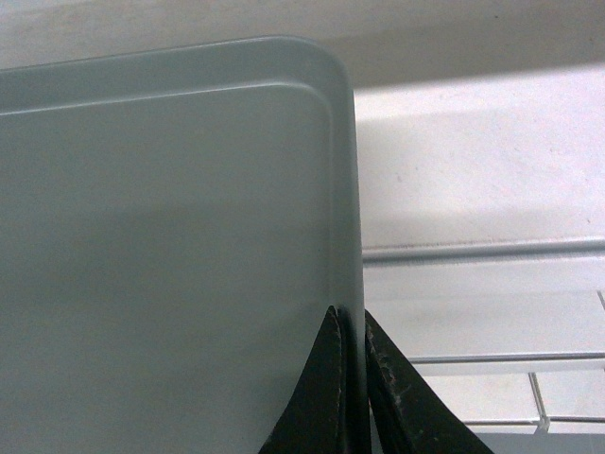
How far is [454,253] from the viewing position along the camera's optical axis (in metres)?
0.222

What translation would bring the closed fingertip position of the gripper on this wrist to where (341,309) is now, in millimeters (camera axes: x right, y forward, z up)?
(-1, -9, 5)

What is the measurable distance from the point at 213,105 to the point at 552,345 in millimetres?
493

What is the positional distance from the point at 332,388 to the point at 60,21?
0.531 m

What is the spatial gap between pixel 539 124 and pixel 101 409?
0.291 meters

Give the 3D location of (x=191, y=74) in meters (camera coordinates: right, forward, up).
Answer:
(-0.048, 0.155, 0.066)

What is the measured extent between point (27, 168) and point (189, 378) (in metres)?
0.119

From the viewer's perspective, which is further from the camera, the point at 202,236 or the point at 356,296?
the point at 202,236

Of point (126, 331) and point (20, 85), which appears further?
point (20, 85)

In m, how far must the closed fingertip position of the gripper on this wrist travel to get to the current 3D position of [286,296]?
0.018

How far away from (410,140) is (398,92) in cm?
5.7

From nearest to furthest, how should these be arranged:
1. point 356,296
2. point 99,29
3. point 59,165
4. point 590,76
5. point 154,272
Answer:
1. point 356,296
2. point 154,272
3. point 59,165
4. point 590,76
5. point 99,29

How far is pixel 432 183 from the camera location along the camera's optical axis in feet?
0.783

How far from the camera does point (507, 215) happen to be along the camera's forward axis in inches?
8.54

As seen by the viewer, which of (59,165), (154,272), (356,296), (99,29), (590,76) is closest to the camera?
(356,296)

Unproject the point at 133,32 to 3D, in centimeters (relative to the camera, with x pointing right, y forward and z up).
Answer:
(-18.8, 40.6, 21.8)

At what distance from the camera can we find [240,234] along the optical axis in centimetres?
12.2

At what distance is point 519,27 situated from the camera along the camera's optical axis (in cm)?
30.2

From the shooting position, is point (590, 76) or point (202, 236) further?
point (590, 76)

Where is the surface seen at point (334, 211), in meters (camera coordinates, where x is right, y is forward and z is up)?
(0.008, 0.123, 0.008)

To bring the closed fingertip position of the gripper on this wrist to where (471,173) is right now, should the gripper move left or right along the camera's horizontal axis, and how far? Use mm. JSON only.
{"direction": "right", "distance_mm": 94}

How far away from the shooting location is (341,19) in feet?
1.178

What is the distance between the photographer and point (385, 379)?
7.3cm

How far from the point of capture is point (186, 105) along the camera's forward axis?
0.507 feet

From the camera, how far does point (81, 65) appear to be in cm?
15.7

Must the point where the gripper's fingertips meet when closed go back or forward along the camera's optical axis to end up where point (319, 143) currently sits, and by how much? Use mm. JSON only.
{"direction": "forward", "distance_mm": 36}

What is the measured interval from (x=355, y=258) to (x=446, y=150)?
0.184 m
